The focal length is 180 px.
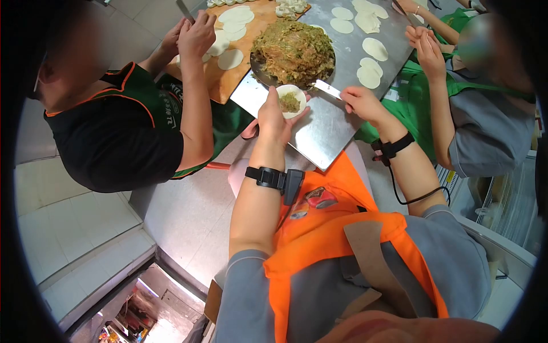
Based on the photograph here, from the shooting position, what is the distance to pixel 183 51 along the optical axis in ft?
0.908

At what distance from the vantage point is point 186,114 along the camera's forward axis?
1.120 ft

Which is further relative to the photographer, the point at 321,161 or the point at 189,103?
the point at 321,161

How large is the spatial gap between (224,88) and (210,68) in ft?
0.317

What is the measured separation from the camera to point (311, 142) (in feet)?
1.505

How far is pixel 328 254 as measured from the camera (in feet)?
0.754

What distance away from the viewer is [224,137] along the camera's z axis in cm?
53.5

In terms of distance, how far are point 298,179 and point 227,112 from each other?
1.090ft

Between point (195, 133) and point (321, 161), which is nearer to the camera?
point (195, 133)

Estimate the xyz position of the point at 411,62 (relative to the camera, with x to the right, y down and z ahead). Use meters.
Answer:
(0.521, -0.457, 0.437)

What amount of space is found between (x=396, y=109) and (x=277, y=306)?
61.5 centimetres

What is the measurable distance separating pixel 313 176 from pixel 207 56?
0.545m

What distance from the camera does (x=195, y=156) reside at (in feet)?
1.225

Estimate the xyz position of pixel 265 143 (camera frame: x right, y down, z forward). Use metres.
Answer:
(-0.029, -0.064, 0.325)

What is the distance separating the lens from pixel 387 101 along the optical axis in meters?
0.482

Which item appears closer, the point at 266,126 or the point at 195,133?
the point at 266,126

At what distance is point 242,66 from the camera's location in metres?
0.422

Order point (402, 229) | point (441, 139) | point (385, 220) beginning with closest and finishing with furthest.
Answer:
point (402, 229), point (385, 220), point (441, 139)

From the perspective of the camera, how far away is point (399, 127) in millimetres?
299

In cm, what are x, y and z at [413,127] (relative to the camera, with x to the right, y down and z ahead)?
(42.2, -16.1, 42.6)

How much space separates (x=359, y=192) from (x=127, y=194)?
189.8 centimetres

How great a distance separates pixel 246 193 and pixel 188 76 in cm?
30.1

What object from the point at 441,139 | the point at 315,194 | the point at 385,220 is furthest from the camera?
the point at 315,194
